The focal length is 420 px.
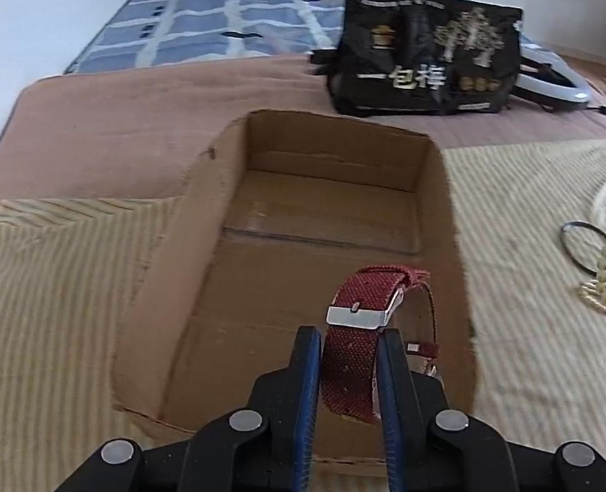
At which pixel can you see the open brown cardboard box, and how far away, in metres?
[439, 186], 0.294 metres

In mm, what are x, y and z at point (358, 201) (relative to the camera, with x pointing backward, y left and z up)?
(-349, -47, 37)

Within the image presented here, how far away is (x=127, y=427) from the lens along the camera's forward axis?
217mm

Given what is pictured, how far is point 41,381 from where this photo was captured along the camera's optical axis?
22.8 cm

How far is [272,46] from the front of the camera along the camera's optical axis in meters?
0.62

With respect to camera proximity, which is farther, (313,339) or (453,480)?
(313,339)

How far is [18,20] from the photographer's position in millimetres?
419

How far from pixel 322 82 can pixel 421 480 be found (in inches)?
20.34

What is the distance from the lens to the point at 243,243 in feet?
1.03

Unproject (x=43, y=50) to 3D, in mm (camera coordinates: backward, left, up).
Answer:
(-512, 419, 299)

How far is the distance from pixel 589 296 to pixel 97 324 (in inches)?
14.97

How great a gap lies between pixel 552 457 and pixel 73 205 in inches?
14.97

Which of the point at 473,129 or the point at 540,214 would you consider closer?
the point at 540,214

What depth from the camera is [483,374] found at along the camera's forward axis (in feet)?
0.81

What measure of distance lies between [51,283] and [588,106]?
0.76 m

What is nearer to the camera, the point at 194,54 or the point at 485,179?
the point at 485,179

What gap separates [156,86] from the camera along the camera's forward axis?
49.3 centimetres

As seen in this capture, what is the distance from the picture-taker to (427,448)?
2.78 inches
